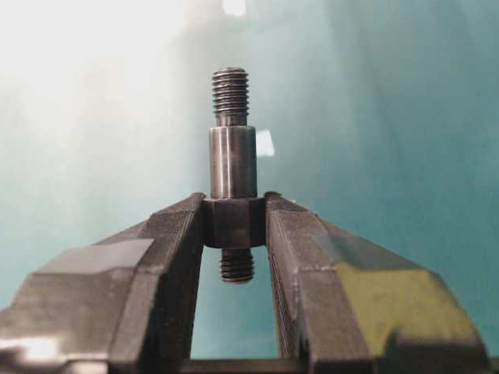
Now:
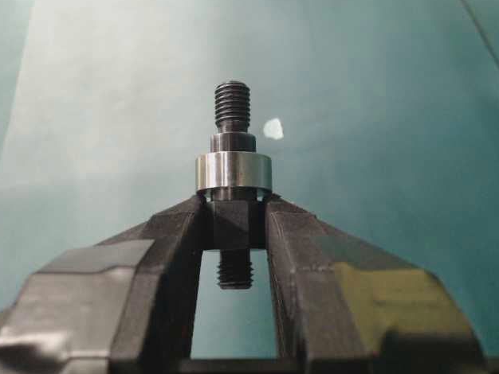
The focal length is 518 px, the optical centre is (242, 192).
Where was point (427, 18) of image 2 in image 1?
out of view
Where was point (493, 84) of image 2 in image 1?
out of view
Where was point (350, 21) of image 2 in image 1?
out of view
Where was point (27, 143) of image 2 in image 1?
out of view
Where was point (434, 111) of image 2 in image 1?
out of view
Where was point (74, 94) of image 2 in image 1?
out of view
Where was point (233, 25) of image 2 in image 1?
out of view
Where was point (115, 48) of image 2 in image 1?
out of view
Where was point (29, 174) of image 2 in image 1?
out of view
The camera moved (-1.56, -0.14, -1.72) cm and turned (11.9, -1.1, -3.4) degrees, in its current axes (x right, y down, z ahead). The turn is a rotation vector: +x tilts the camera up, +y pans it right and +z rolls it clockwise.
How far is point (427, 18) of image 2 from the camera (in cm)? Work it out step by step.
Match in image 1: out of view, so can't triangulate
Depth ≈ 35.7 cm
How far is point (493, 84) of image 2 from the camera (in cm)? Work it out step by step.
Match in image 1: out of view, so can't triangulate
Depth ≈ 31.5 cm
